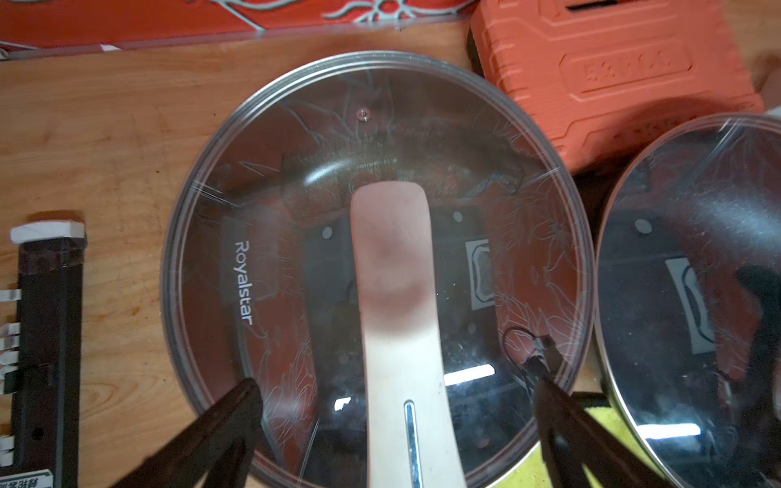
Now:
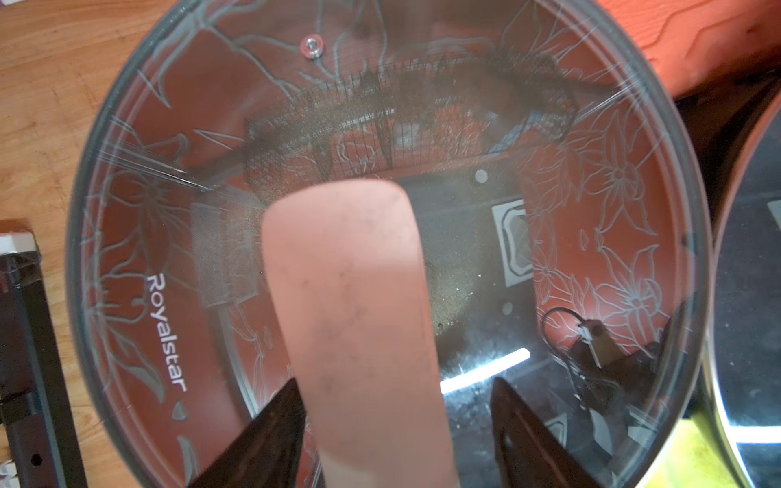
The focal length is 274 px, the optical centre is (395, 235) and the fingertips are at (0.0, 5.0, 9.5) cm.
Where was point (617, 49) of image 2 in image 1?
[541, 143]
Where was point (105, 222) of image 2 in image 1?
[198, 208]
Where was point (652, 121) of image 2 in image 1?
[564, 194]
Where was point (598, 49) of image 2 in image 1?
[533, 141]
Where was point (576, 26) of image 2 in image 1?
[512, 123]
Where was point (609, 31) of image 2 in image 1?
[534, 131]
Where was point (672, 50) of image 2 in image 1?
[573, 142]
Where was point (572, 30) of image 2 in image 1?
[514, 125]
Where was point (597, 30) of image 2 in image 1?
[529, 129]
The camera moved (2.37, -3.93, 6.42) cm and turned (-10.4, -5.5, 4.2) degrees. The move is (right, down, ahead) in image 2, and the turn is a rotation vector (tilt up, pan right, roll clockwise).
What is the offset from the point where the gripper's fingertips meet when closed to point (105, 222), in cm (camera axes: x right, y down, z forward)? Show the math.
Same point in image 1: (198, 208)
Lens distortion: small
With the camera's turn undone = (198, 208) rotated by (10.4, 5.5, -4.2) degrees = (227, 173)
Disparity in x = 227 - 105 = 122 px
Pixels from centre = 227 - 395 = -168 px
Depth = (focal length * move right - pixels from centre * move ahead) / disparity = (274 * 2.37 - (-168) * 6.42) / 122 = (649.38 - (-1078.56)) / 122 = 1727.94 / 122 = 14.2 cm
Right of the camera = (x - centre x) * depth / focal length = (105 - 395) * 14.2 / 274 = -15.0 cm
Down from the camera = (y - centre y) * depth / focal length = (222 - 235) * 14.2 / 274 = -0.7 cm
Offset = (right, down, depth) - fingertips = (-15.0, -0.7, 14.2) - (0.0, 5.0, 9.5) = (-15.0, -5.7, 4.7) cm
Between the fingers? no
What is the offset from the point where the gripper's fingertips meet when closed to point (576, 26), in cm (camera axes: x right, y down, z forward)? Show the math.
Same point in image 1: (512, 123)
Lens distortion: small
With the camera's turn undone = (512, 123) rotated by (10.4, 5.5, -4.2) degrees = (547, 41)
Disparity in x = 547 - 576 = -29 px
Pixels from centre = 547 - 395 = 152 px
Depth = (focal length * move right - pixels from centre * move ahead) / disparity = (274 * 2.37 - 152 * 6.42) / (-29) = (649.38 - 975.84) / (-29) = -326.46 / (-29) = 11.3 cm
Right of the camera ≈ 7.5 cm
Down from the camera ≈ -8.1 cm
Offset = (right, down, depth) - fingertips = (7.5, -8.1, 11.3) - (0.0, 5.0, 9.5) = (7.5, -13.1, 1.8) cm
Between the fingers? no
